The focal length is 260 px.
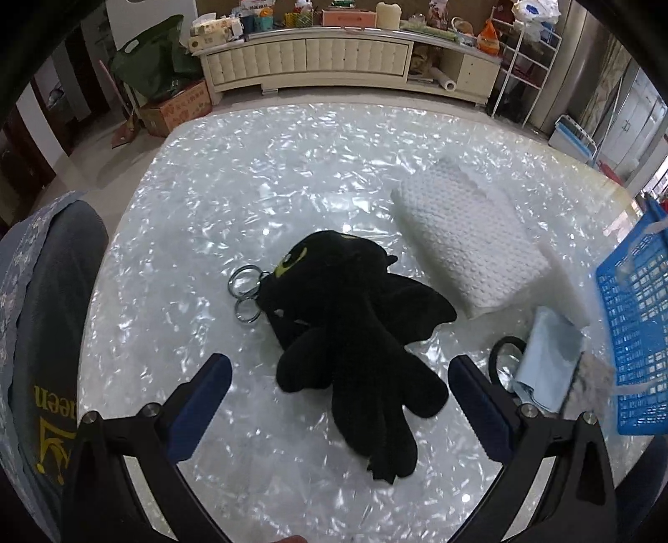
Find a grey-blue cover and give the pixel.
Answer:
(41, 313)

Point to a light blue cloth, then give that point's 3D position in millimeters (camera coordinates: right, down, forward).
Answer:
(547, 358), at (172, 65, 149)

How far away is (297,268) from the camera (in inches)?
5.18

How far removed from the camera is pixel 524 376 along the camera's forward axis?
5.40 inches

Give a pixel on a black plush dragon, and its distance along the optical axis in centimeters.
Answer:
(347, 325), 12.4 centimeters

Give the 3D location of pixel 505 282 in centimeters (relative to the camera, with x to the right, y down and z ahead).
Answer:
(11.4, 0.2, 14.7)

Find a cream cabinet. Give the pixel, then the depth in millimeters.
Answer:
(334, 59), 973 millimeters

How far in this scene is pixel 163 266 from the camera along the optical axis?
0.19 m

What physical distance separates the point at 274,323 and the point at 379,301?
0.06 metres

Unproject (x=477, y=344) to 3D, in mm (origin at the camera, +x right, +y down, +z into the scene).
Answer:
(104, 49, 166)

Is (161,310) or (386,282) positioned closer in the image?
(386,282)

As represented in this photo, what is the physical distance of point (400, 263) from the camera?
7.61 inches

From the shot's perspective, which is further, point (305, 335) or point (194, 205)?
point (194, 205)

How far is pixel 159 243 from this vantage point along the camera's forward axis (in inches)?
7.71

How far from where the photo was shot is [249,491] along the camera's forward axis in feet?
0.39

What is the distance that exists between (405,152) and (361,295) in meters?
0.21

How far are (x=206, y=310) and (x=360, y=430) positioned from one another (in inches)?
5.31

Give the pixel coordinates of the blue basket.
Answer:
(635, 325)

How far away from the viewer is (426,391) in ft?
0.38

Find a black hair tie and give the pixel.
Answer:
(507, 354)

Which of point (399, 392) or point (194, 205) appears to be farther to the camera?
point (194, 205)

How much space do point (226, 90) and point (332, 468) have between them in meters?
1.78

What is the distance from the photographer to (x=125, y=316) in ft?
0.54
